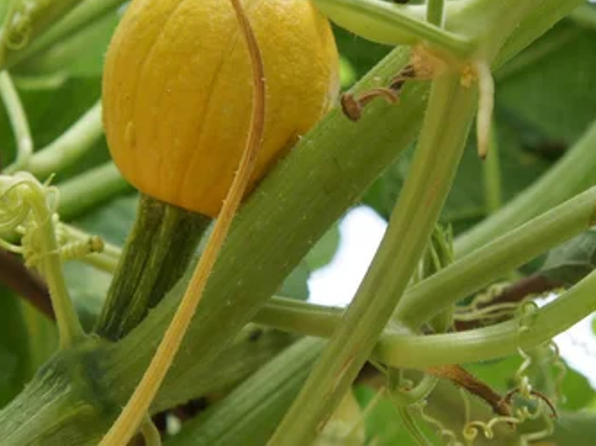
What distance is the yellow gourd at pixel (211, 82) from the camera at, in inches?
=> 20.9
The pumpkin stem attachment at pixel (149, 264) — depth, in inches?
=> 21.4
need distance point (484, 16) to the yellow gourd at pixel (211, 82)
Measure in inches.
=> 3.6
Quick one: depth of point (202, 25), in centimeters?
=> 53.6
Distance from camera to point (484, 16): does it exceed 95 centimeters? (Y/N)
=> N.
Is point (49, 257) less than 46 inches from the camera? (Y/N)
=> Y.
